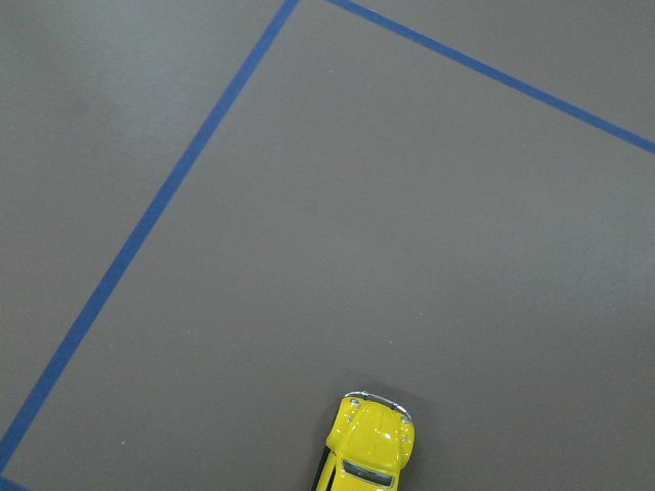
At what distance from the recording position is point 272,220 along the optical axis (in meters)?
0.33

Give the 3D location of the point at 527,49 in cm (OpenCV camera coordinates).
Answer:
(16.4, -16.2, 38.9)

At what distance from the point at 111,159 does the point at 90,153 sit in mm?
14

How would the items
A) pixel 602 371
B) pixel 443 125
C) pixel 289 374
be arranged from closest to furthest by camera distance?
pixel 289 374 → pixel 602 371 → pixel 443 125

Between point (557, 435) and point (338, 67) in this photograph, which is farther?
point (338, 67)

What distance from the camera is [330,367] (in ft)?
1.00

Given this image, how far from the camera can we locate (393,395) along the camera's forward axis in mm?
304

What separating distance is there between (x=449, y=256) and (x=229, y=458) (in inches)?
7.66

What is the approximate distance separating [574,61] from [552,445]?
0.30m

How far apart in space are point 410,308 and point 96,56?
0.948 feet

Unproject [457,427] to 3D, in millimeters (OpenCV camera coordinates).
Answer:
(83, 115, 303)

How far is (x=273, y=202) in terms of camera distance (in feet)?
1.08

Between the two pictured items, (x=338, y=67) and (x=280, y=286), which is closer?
(x=280, y=286)

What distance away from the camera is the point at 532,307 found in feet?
1.08

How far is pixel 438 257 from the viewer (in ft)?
1.09

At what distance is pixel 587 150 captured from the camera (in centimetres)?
37.0

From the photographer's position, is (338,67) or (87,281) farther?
(338,67)

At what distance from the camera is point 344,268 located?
0.32 meters

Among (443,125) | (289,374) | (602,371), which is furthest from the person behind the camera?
(443,125)

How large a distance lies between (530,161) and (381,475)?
0.25 meters

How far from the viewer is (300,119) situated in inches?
13.80

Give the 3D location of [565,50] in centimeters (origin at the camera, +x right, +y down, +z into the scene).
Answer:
(19.7, -16.4, 39.3)

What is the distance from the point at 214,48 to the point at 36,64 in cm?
12.6
